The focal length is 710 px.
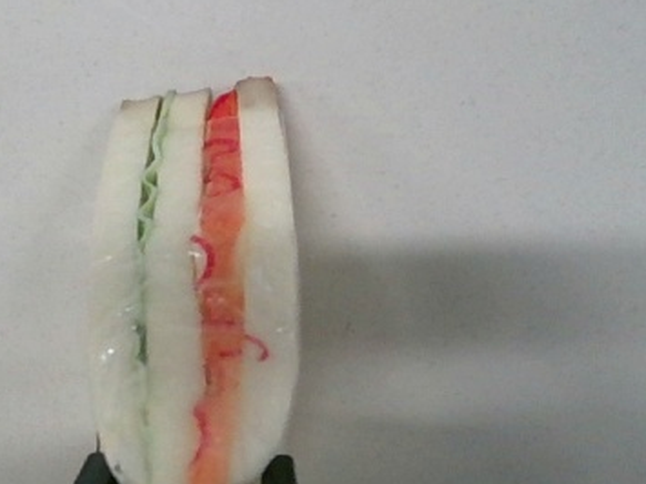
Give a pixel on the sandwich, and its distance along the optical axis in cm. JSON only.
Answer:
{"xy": [195, 348], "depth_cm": 15.3}

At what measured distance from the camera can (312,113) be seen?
0.691 ft

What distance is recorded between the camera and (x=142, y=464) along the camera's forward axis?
0.14m

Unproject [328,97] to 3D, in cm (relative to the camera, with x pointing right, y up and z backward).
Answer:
(0.1, 4.2, -21.0)

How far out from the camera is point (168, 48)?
0.674 ft

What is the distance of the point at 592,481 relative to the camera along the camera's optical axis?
9.26 inches

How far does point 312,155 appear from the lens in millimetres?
213

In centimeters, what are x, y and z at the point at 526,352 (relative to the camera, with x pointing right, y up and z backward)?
(6.3, -3.4, -22.6)

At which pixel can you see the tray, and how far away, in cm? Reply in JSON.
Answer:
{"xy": [534, 91], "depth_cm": 21.3}

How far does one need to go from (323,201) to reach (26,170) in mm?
91

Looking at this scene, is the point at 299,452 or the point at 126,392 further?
the point at 299,452

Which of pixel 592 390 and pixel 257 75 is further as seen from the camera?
pixel 592 390

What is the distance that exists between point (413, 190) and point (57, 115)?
0.11 metres

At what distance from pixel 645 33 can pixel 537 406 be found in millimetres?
115

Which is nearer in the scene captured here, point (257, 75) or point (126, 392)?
point (126, 392)

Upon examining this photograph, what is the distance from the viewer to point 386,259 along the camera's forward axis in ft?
0.72

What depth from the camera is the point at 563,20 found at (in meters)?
0.21

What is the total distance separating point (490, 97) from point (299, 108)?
56 millimetres

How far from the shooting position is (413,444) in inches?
9.02
